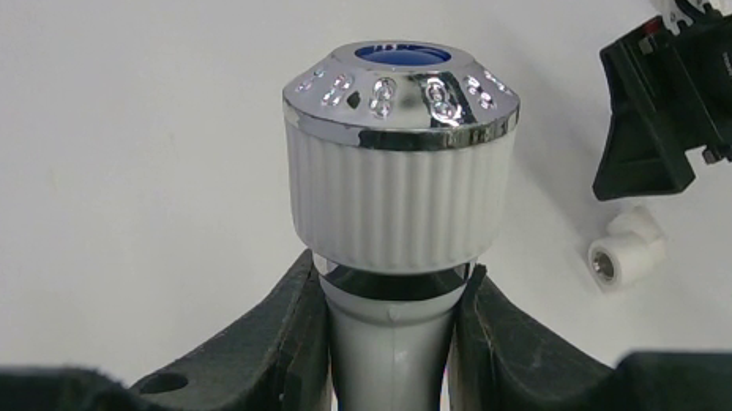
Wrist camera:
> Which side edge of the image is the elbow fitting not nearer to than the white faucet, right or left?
left
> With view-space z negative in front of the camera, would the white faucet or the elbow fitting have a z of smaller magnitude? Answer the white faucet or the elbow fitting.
the white faucet
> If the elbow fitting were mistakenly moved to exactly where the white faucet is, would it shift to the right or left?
left
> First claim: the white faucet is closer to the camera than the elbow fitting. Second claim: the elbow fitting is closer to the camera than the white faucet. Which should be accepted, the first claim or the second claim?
the first claim
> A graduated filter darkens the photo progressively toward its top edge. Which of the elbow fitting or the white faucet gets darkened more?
the white faucet
